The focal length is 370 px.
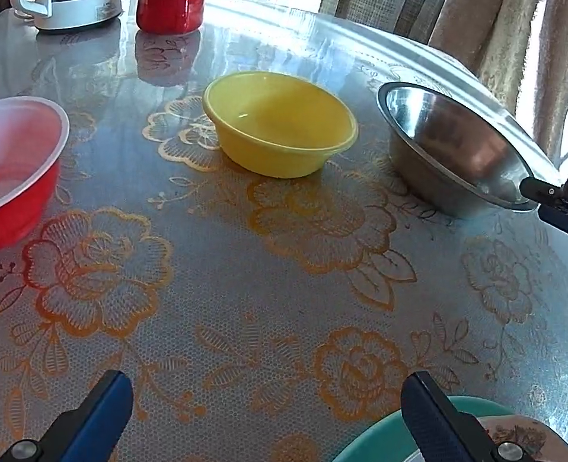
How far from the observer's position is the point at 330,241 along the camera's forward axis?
23.9 cm

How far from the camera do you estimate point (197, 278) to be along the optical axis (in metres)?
0.197

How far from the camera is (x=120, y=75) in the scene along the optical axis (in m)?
0.322

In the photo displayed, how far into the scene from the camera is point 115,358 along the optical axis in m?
0.156

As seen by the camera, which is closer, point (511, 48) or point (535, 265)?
point (535, 265)

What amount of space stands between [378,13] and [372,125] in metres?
0.730

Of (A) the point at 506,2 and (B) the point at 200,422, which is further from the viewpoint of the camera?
(A) the point at 506,2

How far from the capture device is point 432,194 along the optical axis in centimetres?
27.6

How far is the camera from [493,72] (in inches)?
31.27

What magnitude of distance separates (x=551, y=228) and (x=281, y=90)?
346 millimetres

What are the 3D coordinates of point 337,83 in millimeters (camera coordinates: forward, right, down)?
(411, 65, -177)

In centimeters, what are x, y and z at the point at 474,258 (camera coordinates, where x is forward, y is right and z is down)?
(27.2, 15.7, 1.9)

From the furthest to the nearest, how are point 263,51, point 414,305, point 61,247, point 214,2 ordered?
point 214,2, point 263,51, point 414,305, point 61,247

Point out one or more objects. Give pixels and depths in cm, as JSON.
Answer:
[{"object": "yellow bowl", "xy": [281, 123], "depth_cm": 30.4}, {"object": "steel bowl", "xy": [453, 152], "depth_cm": 34.4}]

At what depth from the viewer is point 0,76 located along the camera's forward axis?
0.292m

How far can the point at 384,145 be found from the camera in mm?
342

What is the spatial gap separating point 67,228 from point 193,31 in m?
0.361

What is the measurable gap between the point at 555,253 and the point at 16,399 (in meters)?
0.476
